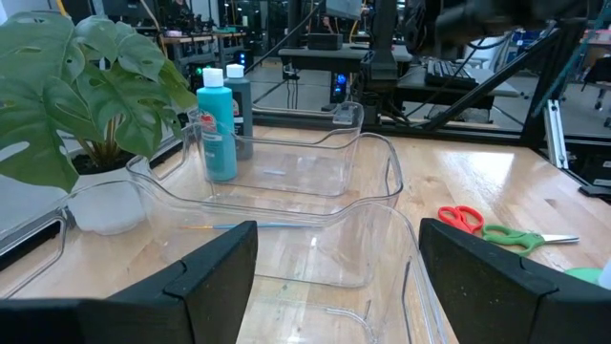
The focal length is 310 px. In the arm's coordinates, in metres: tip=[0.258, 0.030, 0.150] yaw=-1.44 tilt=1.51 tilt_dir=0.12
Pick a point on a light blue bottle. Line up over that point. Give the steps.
Light blue bottle: at (215, 99)
Where the gripper would land: below the picture
Error right in the picture ≈ -0.139 m
Error up in the picture ≈ 0.346 m
Picture right, in the arm's axes = (cos(yaw), sin(yaw)) = (cos(-1.44), sin(-1.44)) = (0.130, -0.991)
Picture up, in the arm's axes = (-sin(yaw), cos(yaw)) = (0.991, 0.130)
Move = error right × picture right + error up × picture up = -0.139 × (0.130, -0.991) + 0.346 × (0.991, 0.130) = (0.325, 0.183) m
New position = tip + move = (0.258, 0.030) + (0.325, 0.183) = (0.583, 0.213) m
Length of the move = √(0.325² + 0.183²) = 0.373 m
Lined up already (within 0.02 m)? 0.373 ≥ 0.02, so no
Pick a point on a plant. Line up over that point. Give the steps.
Plant: at (111, 104)
Where the gripper would land: below the picture
Error right in the picture ≈ -0.177 m
Error up in the picture ≈ 0.170 m
Picture right, in the arm's axes = (cos(yaw), sin(yaw)) = (cos(-1.44), sin(-1.44)) = (0.130, -0.991)
Picture up, in the arm's axes = (-sin(yaw), cos(yaw)) = (0.991, 0.130)
Move = error right × picture right + error up × picture up = -0.177 × (0.130, -0.991) + 0.170 × (0.991, 0.130) = (0.145, 0.198) m
New position = tip + move = (0.258, 0.030) + (0.145, 0.198) = (0.403, 0.228) m
Length of the move = √(0.145² + 0.198²) = 0.245 m
Lined up already (within 0.02 m)? 0.245 ≥ 0.02, so no
